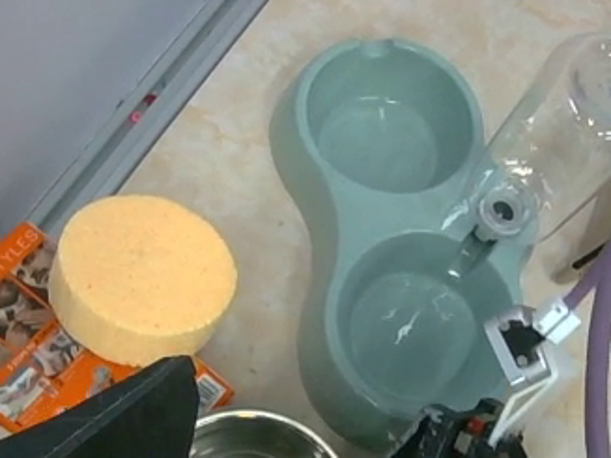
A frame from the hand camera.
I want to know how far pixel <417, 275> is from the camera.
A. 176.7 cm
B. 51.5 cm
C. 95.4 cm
B
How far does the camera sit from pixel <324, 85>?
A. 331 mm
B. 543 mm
B
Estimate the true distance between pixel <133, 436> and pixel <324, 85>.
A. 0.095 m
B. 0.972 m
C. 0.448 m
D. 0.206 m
C
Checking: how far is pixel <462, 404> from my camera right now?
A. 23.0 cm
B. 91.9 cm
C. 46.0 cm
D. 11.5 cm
C
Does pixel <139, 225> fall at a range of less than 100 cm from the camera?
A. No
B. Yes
B
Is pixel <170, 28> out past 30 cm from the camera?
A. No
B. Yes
B
